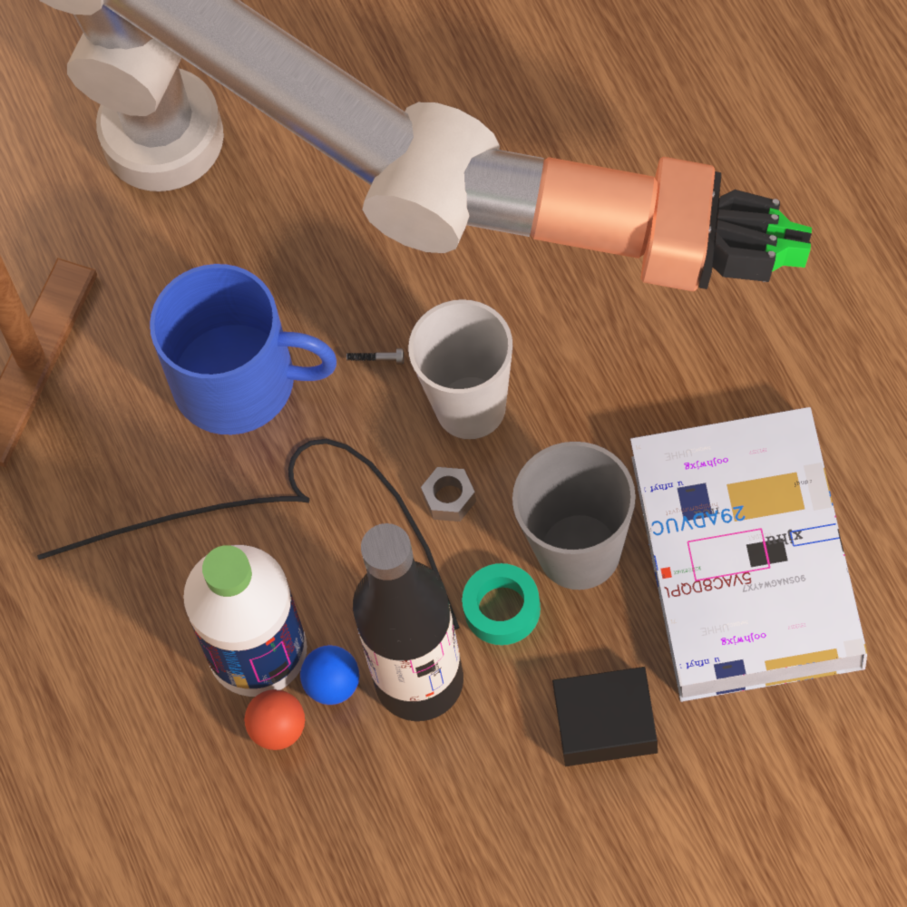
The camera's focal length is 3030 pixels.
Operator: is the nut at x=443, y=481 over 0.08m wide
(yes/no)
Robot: no
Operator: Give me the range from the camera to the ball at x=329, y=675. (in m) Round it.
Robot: 2.0
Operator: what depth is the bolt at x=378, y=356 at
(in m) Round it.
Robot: 2.1
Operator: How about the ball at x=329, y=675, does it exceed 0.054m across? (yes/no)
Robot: no
